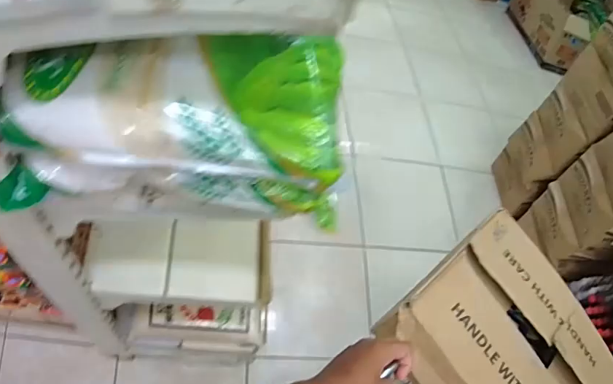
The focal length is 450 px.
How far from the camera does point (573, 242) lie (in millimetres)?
1406

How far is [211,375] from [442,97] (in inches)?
70.49

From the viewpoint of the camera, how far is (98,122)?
0.407 meters

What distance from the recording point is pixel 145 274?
0.820 meters

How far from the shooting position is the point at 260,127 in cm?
44.8

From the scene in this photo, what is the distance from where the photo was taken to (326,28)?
1.082 feet

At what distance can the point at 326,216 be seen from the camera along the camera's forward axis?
21.51 inches

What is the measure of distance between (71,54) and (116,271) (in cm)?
51.2

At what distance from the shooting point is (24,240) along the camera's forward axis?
56.5cm

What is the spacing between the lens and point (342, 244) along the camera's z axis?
1.561 m

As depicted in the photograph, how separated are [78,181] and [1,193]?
0.101m

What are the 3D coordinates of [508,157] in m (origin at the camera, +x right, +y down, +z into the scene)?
(0.886, -0.169, 1.806)

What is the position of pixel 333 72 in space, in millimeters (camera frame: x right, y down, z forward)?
(38, -150, 556)

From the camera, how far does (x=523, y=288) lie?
775 mm

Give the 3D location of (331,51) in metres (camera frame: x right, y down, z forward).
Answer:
(0.038, -0.183, 0.568)

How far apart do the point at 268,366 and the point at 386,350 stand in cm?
101.7
